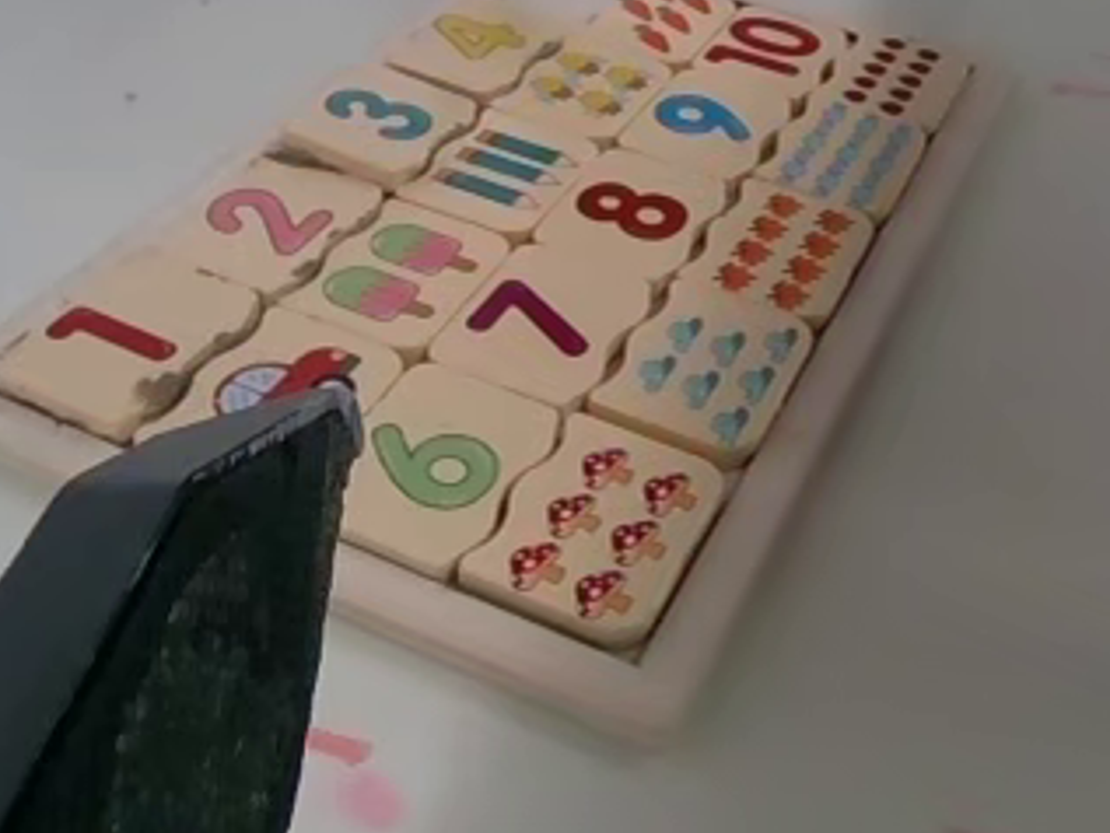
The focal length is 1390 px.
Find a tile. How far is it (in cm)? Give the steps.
Location: (607, 523)
Opposite edges: (515, 486), (680, 578)
Size in the image = √((680 − 515)² + (578 − 486)²) = 189 px
Actual size ≈ 2.8 cm
Depth = focal length × actual size ÷ size in the image = 1390 × 2.8 ÷ 189 = 20.6 cm
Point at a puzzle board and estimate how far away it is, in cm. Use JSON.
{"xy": [600, 278], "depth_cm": 24.4}
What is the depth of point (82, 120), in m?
0.272
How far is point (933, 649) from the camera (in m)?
0.195
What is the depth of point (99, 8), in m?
0.307
